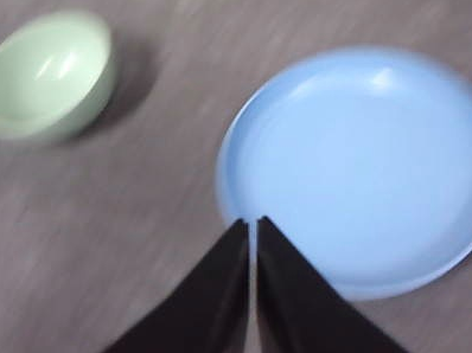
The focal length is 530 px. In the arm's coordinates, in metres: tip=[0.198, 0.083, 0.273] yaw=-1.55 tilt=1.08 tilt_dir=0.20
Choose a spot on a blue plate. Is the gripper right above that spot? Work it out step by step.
Blue plate: pixel (368, 149)
Spot straight below the gripper: below the image
Gap right in the image ≈ 0.015 m
Gap up in the image ≈ 0.182 m
Image right, in the arm's axes = (cos(yaw), sin(yaw)) = (cos(-1.55), sin(-1.55)) = (0.021, -1.000)
Image up, in the arm's axes = (-sin(yaw), cos(yaw)) = (1.000, 0.021)
Move = gap right × image right + gap up × image up = 0.015 × (0.021, -1.000) + 0.182 × (1.000, 0.021) = (0.182, -0.011) m
Target = tip + move = (0.198, 0.083) + (0.182, -0.011) = (0.380, 0.072) m
Distance to move = √(0.182² + (-0.011)²) = 0.182 m
Lined up (within 0.02 m)? 0.182 ≥ 0.02, so no
